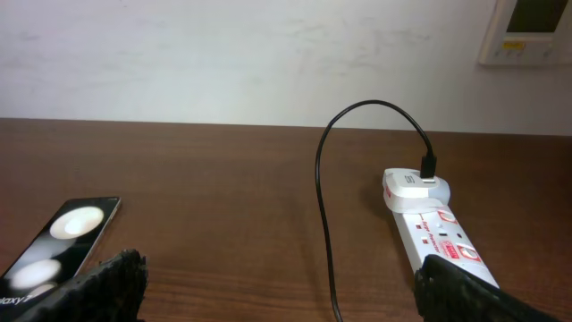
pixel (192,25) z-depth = 53.7 centimeters.
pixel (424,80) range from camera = 56.2 centimeters.
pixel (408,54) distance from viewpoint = 54.0 centimeters.
